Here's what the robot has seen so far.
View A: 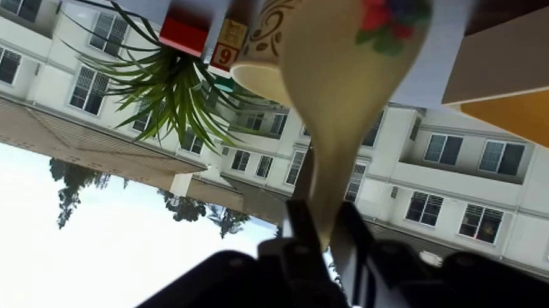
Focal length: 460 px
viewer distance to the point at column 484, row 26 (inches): 15.9
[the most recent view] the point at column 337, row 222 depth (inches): 6.2
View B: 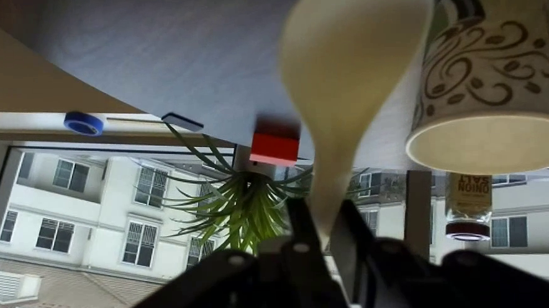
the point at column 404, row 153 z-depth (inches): 23.5
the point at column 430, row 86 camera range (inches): 10.2
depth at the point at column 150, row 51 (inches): 16.7
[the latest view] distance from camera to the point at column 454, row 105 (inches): 9.5
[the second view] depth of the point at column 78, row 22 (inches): 15.4
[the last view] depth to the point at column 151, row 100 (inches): 20.7
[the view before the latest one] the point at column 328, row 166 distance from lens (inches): 6.1
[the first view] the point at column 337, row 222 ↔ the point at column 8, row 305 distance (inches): 76.6
